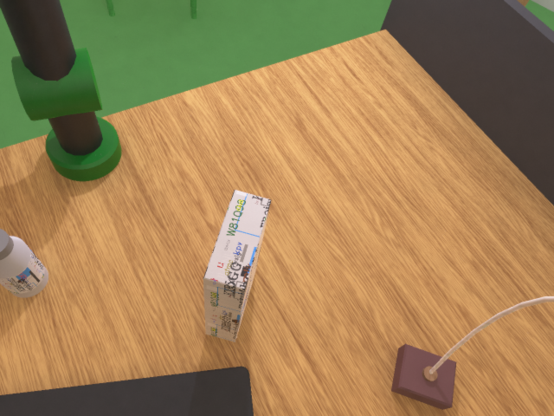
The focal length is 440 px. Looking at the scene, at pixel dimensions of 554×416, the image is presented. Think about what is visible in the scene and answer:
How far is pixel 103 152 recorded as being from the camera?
1.891 feet

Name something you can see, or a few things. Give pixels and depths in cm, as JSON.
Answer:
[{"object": "box", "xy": [234, 264], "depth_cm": 36.9}]

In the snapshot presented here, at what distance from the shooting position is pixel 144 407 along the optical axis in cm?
45.4

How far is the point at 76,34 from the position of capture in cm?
199.6

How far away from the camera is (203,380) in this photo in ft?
1.557

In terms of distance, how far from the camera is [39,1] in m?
0.408

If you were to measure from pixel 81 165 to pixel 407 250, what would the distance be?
440 millimetres

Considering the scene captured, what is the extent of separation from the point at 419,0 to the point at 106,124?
1.779ft

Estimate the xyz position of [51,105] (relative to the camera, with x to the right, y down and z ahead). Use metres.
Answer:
(-0.243, -0.110, 0.477)

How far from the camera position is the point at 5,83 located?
1804 mm

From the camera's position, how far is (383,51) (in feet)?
2.632

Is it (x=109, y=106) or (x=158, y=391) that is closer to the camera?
(x=158, y=391)

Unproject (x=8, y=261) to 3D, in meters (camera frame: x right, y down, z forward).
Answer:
(-0.268, 0.053, 0.441)

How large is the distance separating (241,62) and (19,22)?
5.567 feet

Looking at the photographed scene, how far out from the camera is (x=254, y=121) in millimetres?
680

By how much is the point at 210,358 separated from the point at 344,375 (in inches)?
6.06

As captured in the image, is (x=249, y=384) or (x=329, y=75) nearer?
(x=249, y=384)

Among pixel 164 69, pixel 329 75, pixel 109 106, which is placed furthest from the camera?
pixel 164 69
